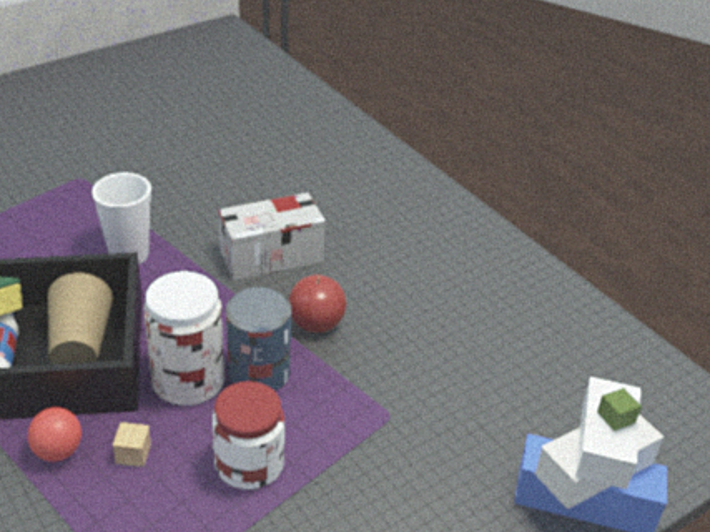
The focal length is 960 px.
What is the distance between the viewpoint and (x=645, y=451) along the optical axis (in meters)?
0.994

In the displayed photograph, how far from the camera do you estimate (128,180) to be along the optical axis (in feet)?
4.192

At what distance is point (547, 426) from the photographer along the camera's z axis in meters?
1.128

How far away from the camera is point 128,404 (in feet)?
3.589

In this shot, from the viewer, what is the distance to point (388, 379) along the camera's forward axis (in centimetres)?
116.8

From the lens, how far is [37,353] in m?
1.160

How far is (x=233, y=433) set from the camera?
974 mm

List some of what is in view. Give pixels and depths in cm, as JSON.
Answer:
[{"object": "block", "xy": [132, 444], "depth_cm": 102.7}, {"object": "cup", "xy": [77, 318], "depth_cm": 111.1}, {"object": "can", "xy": [258, 338], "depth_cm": 107.0}]

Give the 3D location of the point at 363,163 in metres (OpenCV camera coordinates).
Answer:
(0.013, -0.161, 1.521)

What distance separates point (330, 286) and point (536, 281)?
11.98 inches

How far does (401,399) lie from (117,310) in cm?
38.3

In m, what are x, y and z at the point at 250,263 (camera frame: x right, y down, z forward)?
(-0.140, -0.003, 1.282)

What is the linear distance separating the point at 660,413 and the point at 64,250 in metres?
0.799

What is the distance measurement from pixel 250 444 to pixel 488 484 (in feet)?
0.876

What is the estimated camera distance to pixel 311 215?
129.1 centimetres
